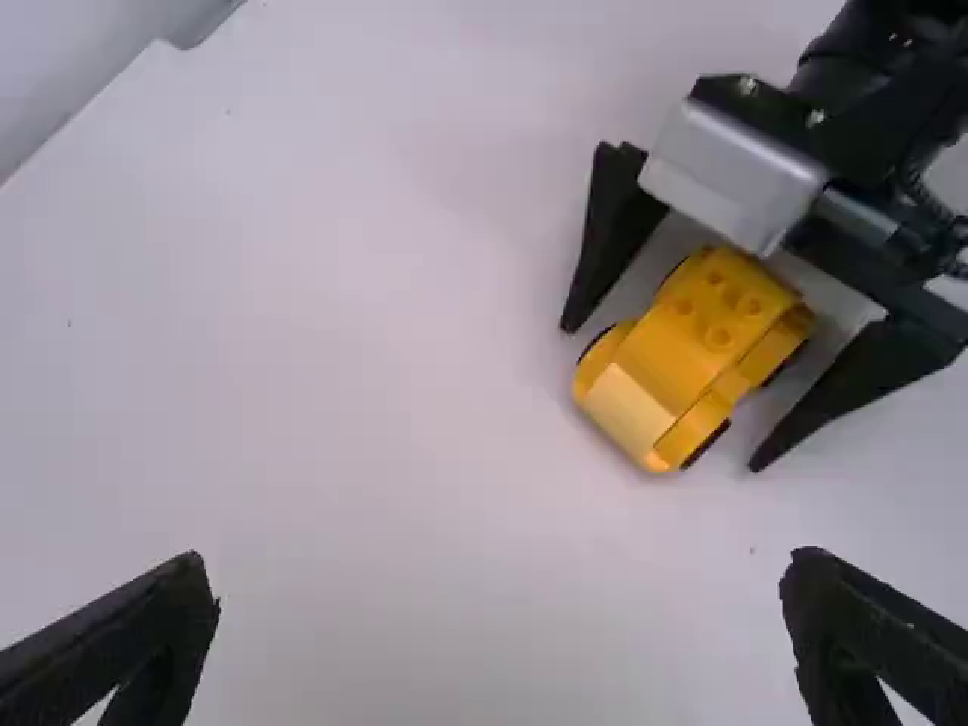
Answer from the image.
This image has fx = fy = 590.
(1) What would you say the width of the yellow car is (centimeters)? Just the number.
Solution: 4.7
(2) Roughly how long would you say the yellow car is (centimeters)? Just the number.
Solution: 8.3
